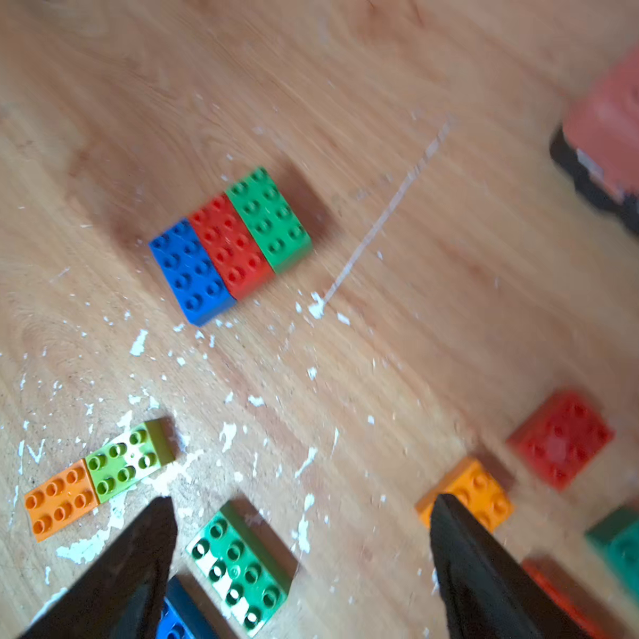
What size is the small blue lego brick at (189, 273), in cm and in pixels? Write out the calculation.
Actual size ≈ 6.6 cm
Edges: (165, 231), (214, 316)
Apparent size = √((214 − 165)² + (316 − 231)²) = 98 px
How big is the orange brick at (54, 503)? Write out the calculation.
Actual size ≈ 4.8 cm
Edges: (30, 519), (91, 482)
Apparent size = √((91 − 30)² + (519 − 482)²) = 71 px
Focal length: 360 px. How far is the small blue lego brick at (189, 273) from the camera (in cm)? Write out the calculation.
Distance from the camera = focal length × actual size / apparent size = 360 × 6.6 / 98 = 24.2 cm
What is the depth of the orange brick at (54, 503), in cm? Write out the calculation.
Distance from the camera = focal length × actual size / apparent size = 360 × 4.8 / 71 = 24.3 cm
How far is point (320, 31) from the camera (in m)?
0.313
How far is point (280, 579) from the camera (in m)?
0.225
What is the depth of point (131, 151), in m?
0.315
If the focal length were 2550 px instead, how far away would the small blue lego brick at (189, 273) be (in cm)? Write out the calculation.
Distance from the camera = focal length × actual size / apparent size = 2550 × 6.6 / 98 = 171.7 cm
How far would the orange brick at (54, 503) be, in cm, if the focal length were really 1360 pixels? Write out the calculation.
Distance from the camera = focal length × actual size / apparent size = 1360 × 4.8 / 71 = 91.9 cm
